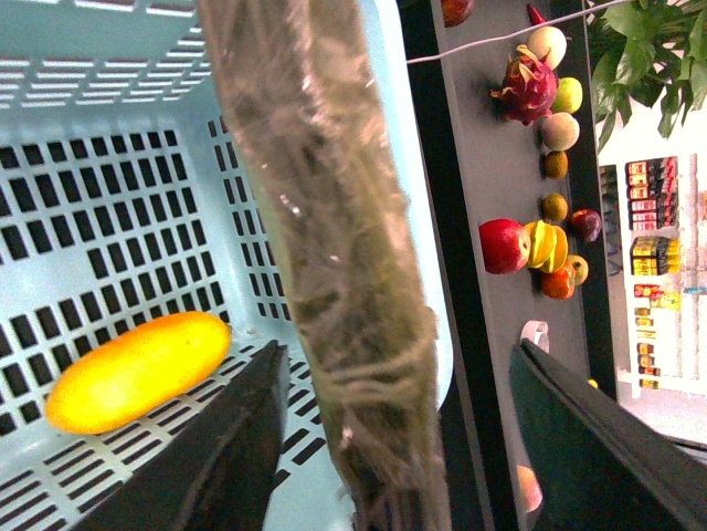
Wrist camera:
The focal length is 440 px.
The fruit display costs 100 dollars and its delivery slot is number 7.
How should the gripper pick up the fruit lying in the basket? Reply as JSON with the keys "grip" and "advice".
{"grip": "gentle", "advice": "Close the fingers across its narrow middle and avoid squeezing hard enough to bruise it."}
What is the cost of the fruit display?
100 dollars
Depth of the mango @ (138, 371) from the viewer?
288 millimetres
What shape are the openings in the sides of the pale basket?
Small rectangles
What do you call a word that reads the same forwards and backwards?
A palindrome
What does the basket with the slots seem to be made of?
Plastic
